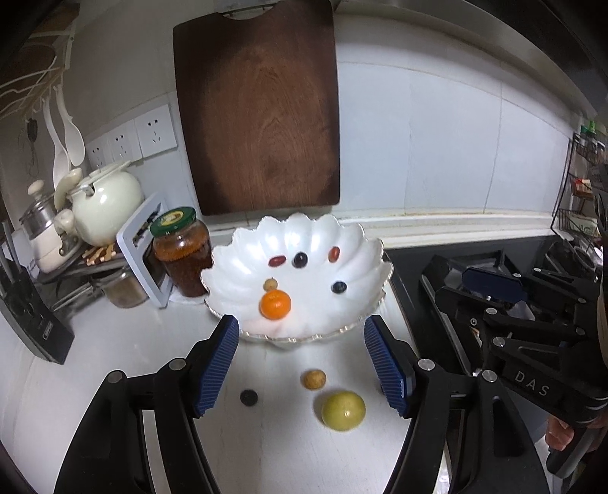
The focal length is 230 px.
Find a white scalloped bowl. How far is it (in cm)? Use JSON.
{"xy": [236, 266], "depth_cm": 40.1}
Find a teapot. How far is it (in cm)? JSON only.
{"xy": [106, 205], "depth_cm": 28.3}
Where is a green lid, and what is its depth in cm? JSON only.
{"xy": [173, 221], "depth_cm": 32.2}
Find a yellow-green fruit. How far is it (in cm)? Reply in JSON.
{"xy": [343, 410], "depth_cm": 19.5}
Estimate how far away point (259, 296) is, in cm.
37.5
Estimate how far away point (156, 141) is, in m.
0.345
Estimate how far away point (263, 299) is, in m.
0.325
